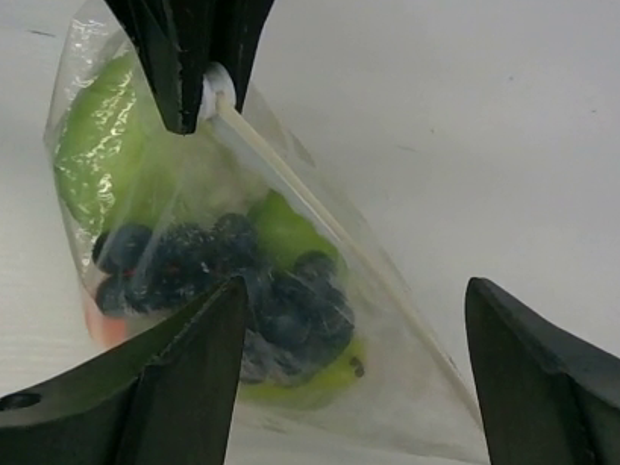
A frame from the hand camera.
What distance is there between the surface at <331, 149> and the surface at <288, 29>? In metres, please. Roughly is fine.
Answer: Straight line: 0.11 m.
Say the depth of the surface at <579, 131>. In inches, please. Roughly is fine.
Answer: That's 21 in.
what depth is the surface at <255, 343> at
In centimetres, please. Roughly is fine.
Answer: It's roughly 23 cm from the lens.
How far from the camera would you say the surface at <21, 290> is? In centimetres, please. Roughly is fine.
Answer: Close to 38 cm.
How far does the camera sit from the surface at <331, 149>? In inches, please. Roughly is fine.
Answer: Maybe 18 in.
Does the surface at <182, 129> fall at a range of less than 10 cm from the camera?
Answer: no
